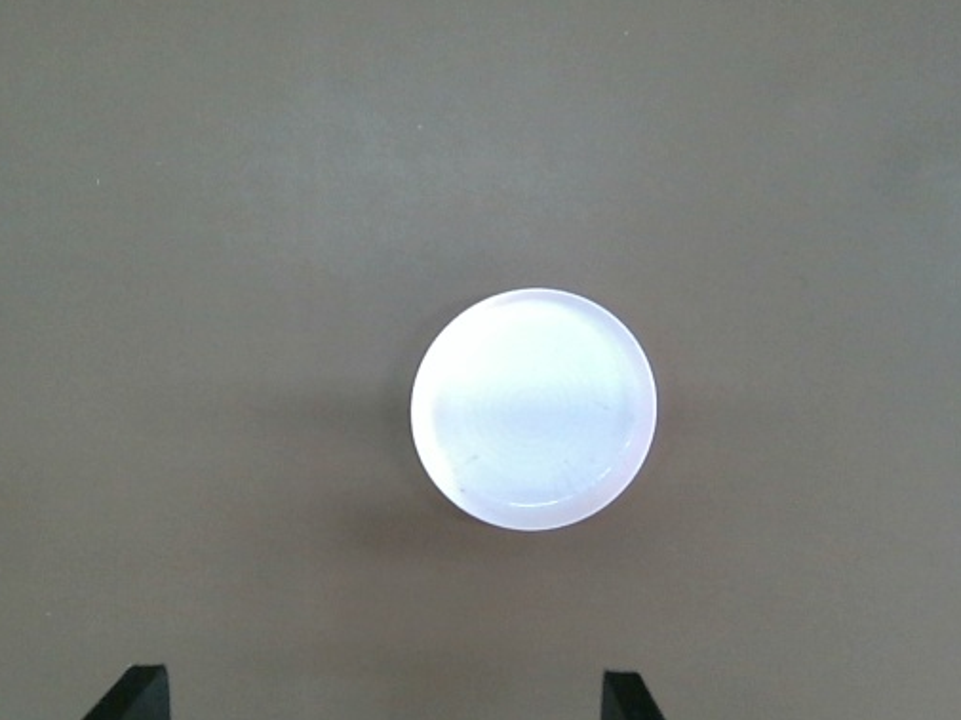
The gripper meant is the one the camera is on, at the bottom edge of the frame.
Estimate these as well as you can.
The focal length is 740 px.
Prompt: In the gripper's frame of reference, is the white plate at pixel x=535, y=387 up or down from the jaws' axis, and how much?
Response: 38 mm up

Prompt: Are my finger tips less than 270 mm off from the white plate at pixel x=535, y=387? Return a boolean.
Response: false

